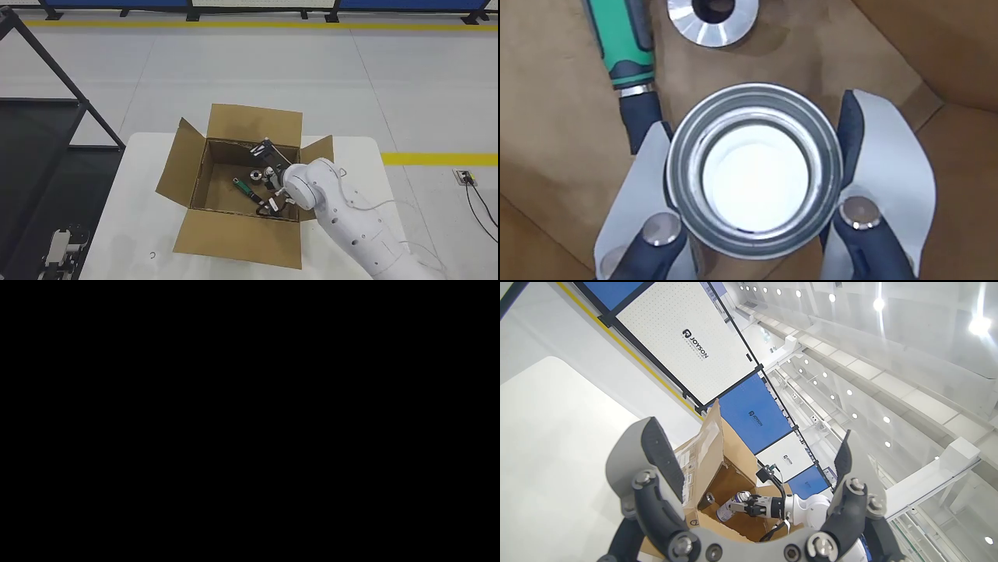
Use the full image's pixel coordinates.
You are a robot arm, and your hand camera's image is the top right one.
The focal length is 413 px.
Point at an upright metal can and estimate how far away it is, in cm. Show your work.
Position in the image: (754, 181)
Endpoints: (666, 170), (841, 170)
Span in the image = 841 - 666 = 175 px
Physical span: about 3.9 cm
Distance from the camera = focal length * physical span / span in the image = 413 * 3.9 / 175 = 9.2 cm
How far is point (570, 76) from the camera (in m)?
0.228
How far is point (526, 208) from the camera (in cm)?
23.7
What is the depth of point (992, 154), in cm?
16.8
